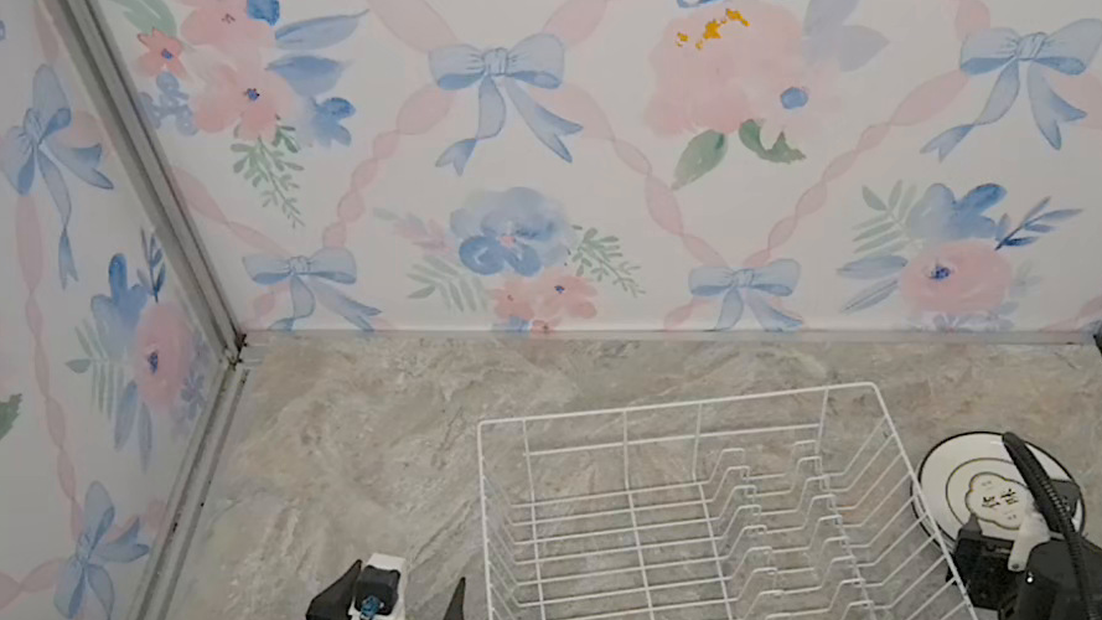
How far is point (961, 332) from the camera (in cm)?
127.0
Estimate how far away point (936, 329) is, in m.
1.267
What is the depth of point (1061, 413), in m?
1.159
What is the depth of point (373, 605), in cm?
74.5
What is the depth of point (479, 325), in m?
1.248
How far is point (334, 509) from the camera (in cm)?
105.9
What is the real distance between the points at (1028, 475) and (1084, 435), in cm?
46.4
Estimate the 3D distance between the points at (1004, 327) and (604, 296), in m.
0.551
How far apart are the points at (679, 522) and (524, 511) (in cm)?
17.7
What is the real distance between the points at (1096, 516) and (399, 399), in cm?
83.9
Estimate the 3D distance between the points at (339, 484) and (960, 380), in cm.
78.5
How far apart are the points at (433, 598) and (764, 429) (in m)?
0.439
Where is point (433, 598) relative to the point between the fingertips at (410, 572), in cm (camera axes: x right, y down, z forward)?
0.1, 4.3, 10.3
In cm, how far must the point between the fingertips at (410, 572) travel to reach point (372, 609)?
14.6
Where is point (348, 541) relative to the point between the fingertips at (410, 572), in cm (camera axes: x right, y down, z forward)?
-10.2, -1.3, 14.6
